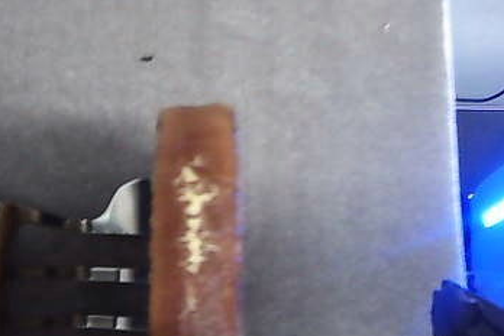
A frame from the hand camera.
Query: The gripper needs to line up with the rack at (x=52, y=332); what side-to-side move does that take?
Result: 6.5 cm to the left
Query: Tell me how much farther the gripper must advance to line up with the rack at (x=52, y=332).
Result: approximately 10.9 cm
